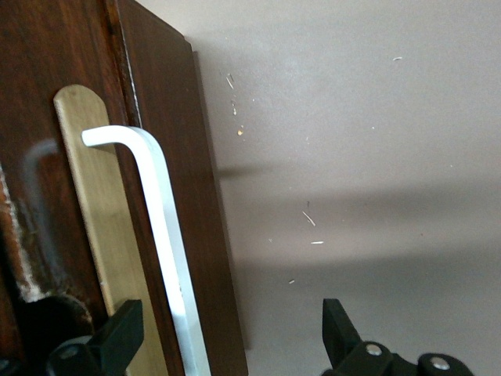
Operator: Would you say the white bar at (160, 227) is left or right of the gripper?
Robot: Left.
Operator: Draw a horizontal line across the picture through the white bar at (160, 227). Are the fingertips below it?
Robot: Yes.
